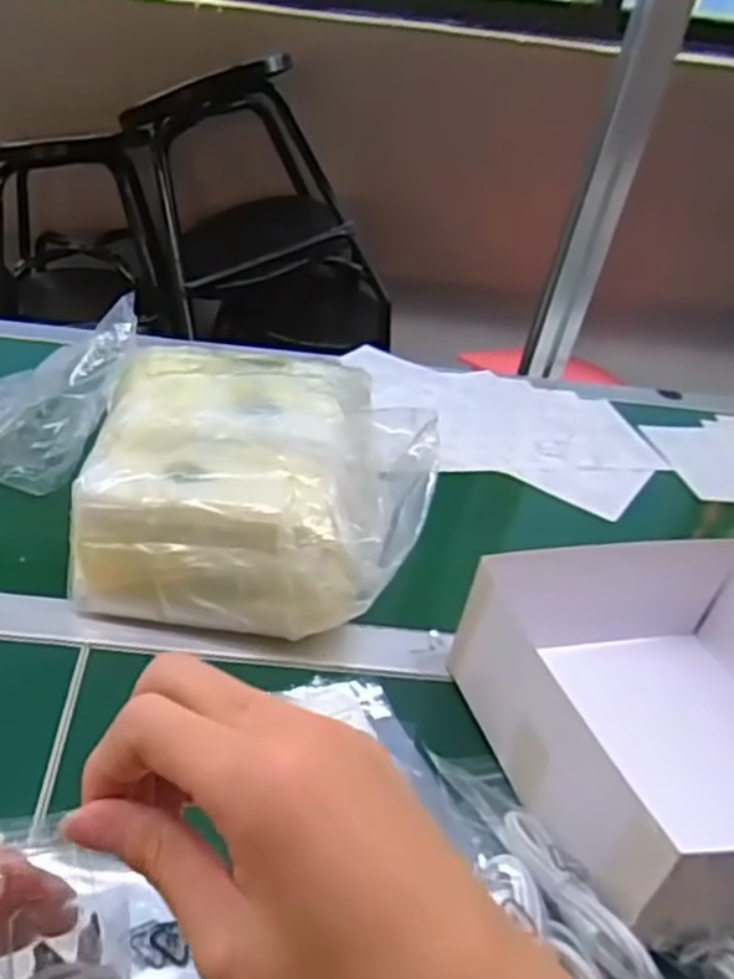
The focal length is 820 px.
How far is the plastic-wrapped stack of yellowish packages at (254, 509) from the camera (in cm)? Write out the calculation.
Opposite edges: (72, 486), (435, 486)
Real size ≈ 26.9 cm
Size in pixels = 435 − 72 = 363 px
Depth = focal length × real size ÷ size in pixels = 820 × 26.9 ÷ 363 = 60.8 cm
